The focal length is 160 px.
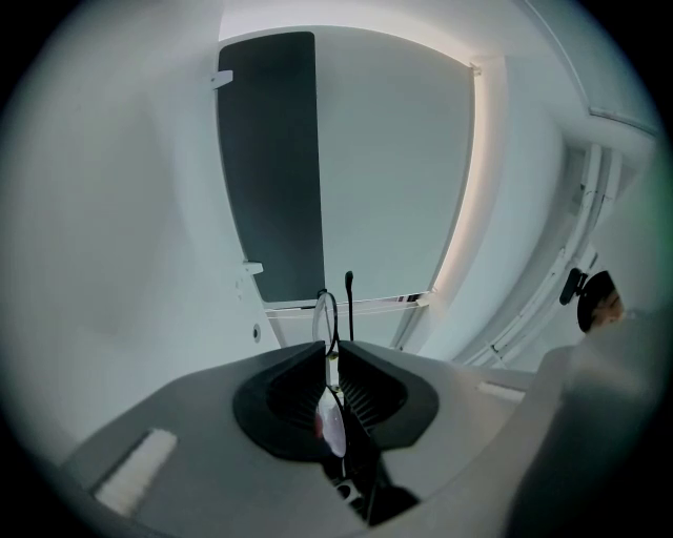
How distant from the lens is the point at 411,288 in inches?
36.81

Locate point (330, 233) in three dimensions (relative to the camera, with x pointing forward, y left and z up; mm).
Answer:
(674, 25, 143)

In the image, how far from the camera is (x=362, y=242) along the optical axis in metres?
0.714

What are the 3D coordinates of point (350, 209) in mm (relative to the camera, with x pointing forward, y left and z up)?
(623, -58, 234)

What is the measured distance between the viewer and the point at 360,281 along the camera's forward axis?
844mm

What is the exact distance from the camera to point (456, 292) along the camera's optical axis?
0.814 metres

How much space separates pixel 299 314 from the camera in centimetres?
105.4

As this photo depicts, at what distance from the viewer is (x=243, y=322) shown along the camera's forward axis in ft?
1.397

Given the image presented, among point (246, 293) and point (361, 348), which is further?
point (246, 293)

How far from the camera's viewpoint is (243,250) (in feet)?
1.469

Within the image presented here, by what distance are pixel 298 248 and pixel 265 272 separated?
0.473ft

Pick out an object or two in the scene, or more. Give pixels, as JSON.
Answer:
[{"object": "thin black wire glasses", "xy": [328, 315]}]

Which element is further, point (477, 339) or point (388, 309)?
point (477, 339)

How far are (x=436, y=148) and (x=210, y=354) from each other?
987 millimetres

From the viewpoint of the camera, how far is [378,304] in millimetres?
1140

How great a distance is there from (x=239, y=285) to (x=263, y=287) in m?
0.105

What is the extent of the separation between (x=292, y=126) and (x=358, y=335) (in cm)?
133.9

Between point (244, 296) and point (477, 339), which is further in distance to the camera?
point (477, 339)
